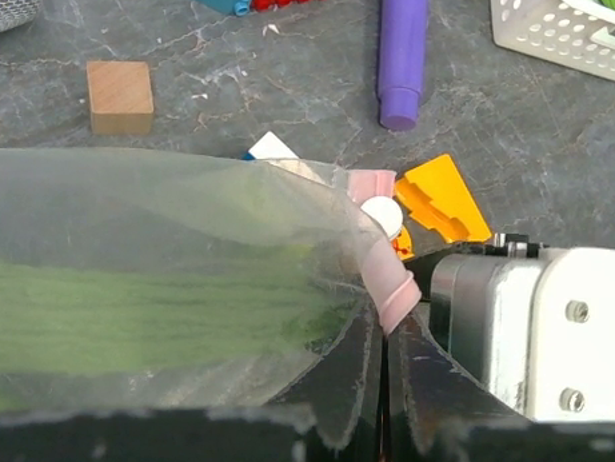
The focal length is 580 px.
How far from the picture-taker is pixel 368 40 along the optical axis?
1.375 ft

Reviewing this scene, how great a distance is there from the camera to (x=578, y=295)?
12.3cm

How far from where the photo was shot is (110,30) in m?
0.36

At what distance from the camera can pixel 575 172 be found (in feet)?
1.49

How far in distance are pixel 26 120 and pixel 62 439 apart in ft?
1.10

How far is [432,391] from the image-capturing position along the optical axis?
8.4 cm

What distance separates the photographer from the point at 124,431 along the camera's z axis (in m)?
0.04

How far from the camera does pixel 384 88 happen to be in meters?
0.39

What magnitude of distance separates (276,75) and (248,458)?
374mm

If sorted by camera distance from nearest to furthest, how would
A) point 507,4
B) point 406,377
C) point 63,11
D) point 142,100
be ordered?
point 406,377 → point 142,100 → point 63,11 → point 507,4

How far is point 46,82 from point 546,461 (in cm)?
36.1

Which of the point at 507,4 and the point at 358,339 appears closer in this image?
the point at 358,339

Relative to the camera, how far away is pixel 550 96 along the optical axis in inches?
18.35

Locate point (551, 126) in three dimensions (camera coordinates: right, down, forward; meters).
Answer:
(0.204, -0.088, 0.458)

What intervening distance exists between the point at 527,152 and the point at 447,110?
77 millimetres

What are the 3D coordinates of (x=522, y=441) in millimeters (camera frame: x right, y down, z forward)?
(12, 12, 31)

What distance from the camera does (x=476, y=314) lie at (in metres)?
0.13

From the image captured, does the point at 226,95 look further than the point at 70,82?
Yes

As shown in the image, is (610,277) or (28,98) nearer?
(610,277)

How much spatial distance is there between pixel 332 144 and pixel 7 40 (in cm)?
19.1

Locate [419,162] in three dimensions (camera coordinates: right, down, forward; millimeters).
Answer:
(81, -49, 407)

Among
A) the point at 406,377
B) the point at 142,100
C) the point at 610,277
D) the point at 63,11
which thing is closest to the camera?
the point at 406,377

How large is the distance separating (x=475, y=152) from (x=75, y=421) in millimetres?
420
